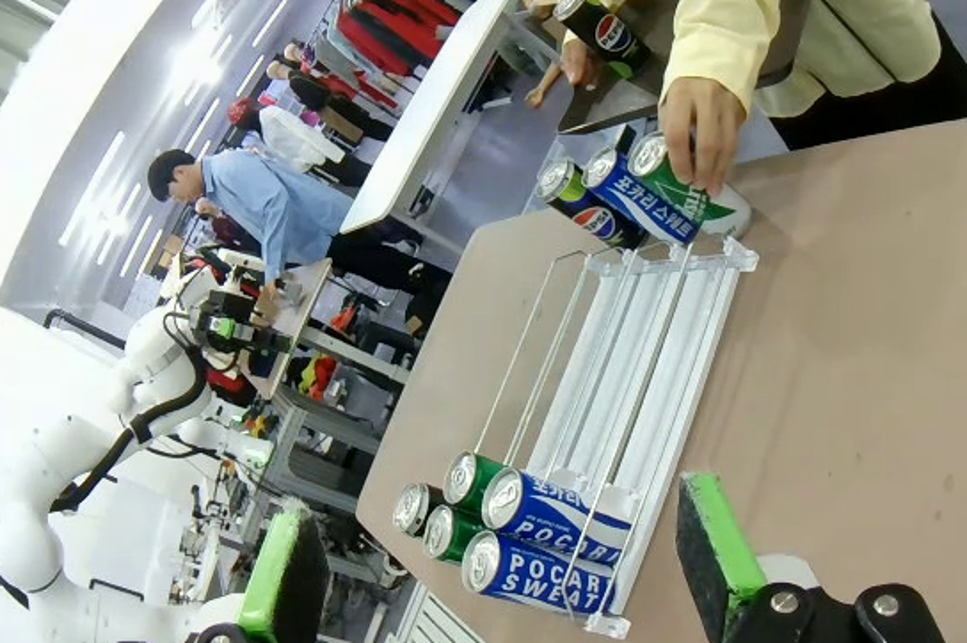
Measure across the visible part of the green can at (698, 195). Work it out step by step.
Real span: about 13.8 cm
Endpoints: (635, 145), (744, 231)
Span in pixels = sqrt((744 - 635)^2 + (231 - 145)^2) = 139 px
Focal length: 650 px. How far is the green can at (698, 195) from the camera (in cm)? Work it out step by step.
Distance = focal length * real span / span in pixels = 650 * 13.8 / 139 = 64.5 cm
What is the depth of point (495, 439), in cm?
84.3
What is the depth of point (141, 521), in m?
2.35
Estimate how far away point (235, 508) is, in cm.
256.3
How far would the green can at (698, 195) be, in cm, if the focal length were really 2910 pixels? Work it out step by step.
Distance = focal length * real span / span in pixels = 2910 * 13.8 / 139 = 288.9 cm
